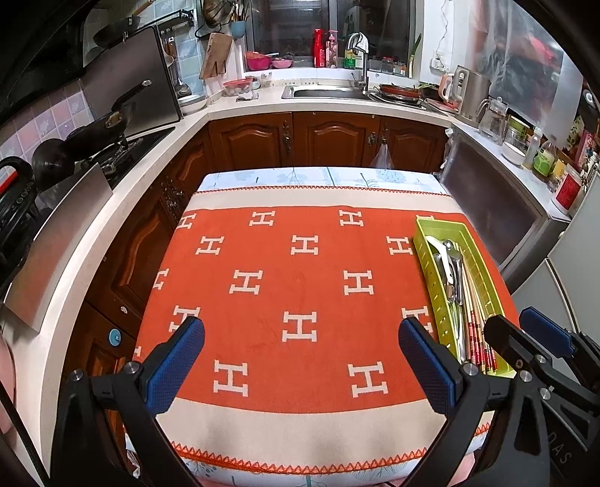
[request] Measure how far pixel (114, 338) and pixel (131, 193) are from each other. (Unit: centimetres)
[reply] 31.4
[request] Tell me if the green slotted utensil tray at (421, 241) is nearer to the camera than 19 centimetres. Write 1 for yes and 0 for no.
[reply] 0
[request] Farther one, the sink at (326, 91) or pixel (158, 312)?
[reply] sink at (326, 91)
[request] What's the spatial distance between the sink at (326, 91) and pixel (161, 205) in centimetres?
[reply] 97.4
